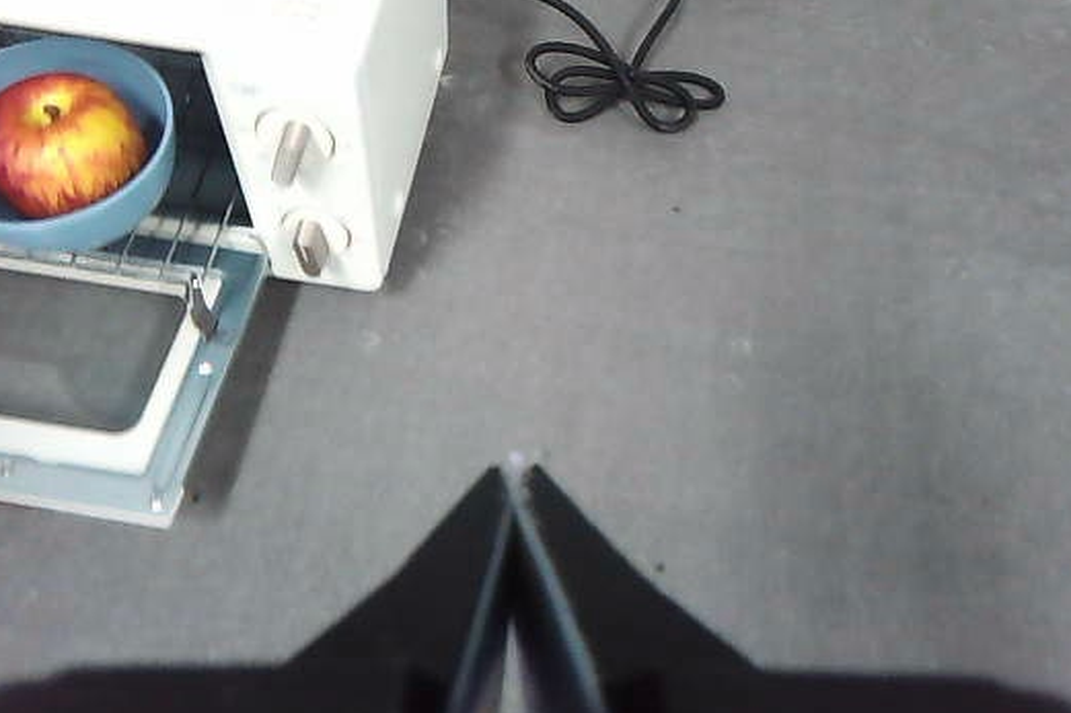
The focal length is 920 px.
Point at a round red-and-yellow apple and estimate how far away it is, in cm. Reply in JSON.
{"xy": [56, 138], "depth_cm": 43.1}
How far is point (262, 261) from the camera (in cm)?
52.7
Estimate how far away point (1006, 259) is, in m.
0.619
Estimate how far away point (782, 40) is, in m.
0.720
